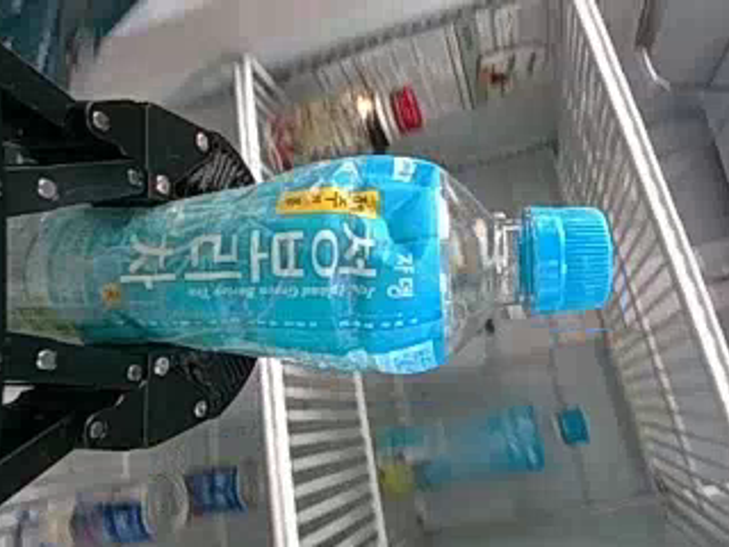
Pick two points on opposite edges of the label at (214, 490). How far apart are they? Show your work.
Actual size: about 4.1 cm
Edge pixels: (211, 471), (218, 512)
Apparent size = sqrt((218 - 211)^2 + (512 - 471)^2) = 42 px
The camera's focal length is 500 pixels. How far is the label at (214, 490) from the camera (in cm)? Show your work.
Distance from the camera = focal length * actual size / apparent size = 500 * 4.1 / 42 = 48.8 cm
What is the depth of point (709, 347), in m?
0.290
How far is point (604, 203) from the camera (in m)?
0.474
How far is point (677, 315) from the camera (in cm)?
34.5
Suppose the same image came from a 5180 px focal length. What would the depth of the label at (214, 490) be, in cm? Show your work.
Distance from the camera = focal length * actual size / apparent size = 5180 * 4.1 / 42 = 505.7 cm
